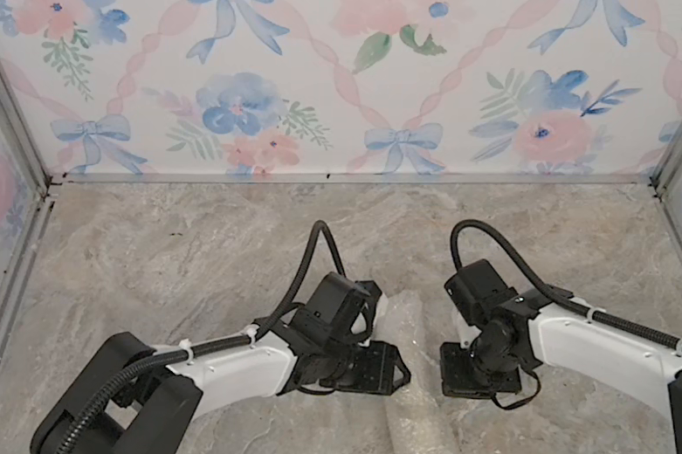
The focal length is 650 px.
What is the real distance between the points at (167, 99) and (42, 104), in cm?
21.7
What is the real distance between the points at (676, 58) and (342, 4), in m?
0.555
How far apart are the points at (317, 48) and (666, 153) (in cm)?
68.3
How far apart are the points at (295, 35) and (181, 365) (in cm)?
66.3
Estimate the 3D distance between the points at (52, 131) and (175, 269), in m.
0.352
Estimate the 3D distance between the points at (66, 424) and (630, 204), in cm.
105.4
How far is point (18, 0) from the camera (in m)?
0.983
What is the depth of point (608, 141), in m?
1.200
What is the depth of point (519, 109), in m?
1.147
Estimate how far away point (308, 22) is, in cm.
102.4
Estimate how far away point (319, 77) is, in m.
1.098
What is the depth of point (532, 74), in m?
1.097
